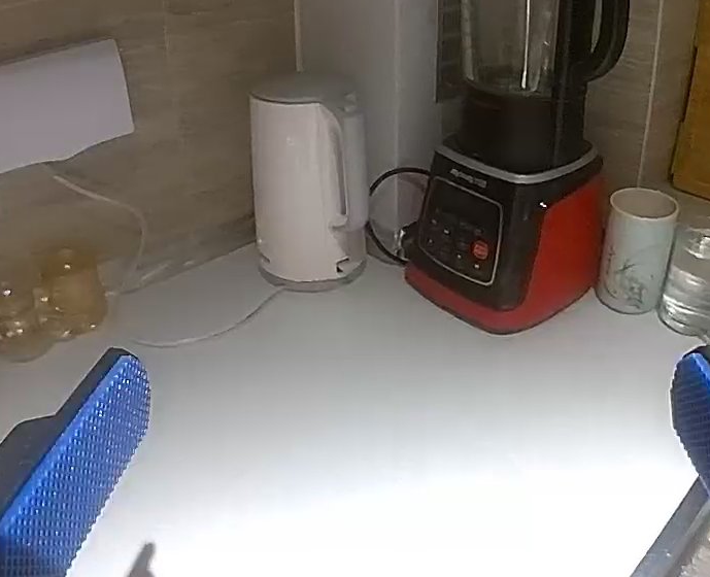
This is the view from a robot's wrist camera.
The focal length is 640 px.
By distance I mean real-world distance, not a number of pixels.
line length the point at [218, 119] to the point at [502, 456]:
56.3 cm
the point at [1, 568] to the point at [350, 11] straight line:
78.1 cm
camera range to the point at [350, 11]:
74.9 cm
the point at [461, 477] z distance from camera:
55.9 cm
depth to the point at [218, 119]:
82.9 cm
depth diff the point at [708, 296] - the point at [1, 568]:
60.4 cm
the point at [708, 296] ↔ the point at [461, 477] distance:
37.5 cm
